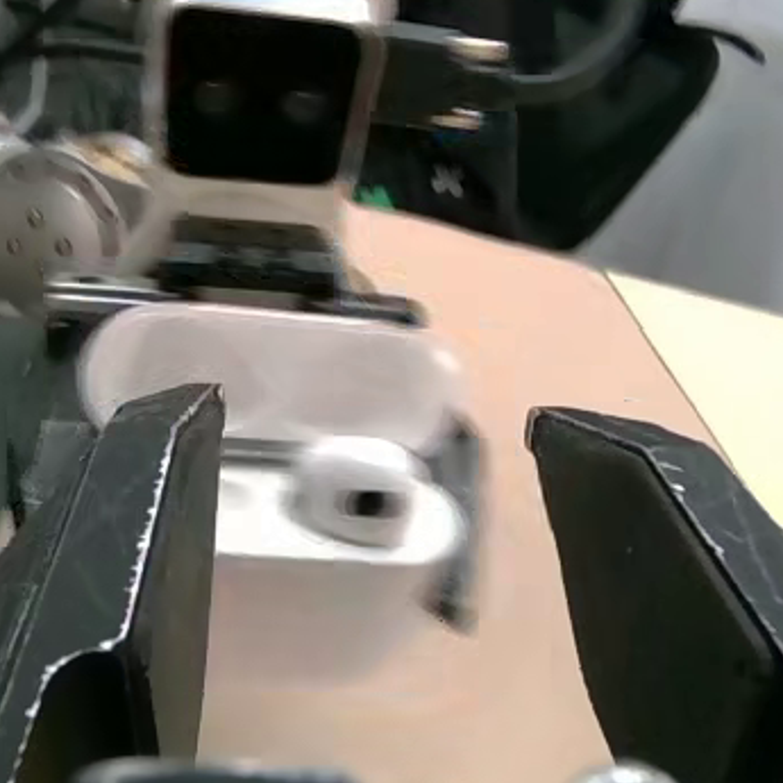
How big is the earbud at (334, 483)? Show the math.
Physical span ≈ 1.6 cm
Edge pixels: (293, 473), (412, 503)
Apparent span = √((412 - 293)² + (503 - 473)²) = 123 px
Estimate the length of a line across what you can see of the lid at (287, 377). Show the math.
Physical span ≈ 5.4 cm
Edge pixels: (83, 357), (456, 394)
Apparent span = √((456 - 83)² + (394 - 357)²) = 375 px
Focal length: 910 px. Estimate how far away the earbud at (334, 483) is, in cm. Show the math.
Distance = focal length · physical span / apparent span = 910 · 1.6 / 123 = 11.8 cm
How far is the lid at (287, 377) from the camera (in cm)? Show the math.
Distance = focal length · physical span / apparent span = 910 · 5.4 / 375 = 13.1 cm
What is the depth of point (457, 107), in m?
0.188
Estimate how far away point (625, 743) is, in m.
0.079
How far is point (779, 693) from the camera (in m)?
0.058
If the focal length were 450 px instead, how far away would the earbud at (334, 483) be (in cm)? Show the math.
Distance = focal length · physical span / apparent span = 450 · 1.6 / 123 = 5.9 cm
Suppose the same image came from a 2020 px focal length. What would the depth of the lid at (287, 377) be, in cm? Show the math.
Distance = focal length · physical span / apparent span = 2020 · 5.4 / 375 = 29.1 cm
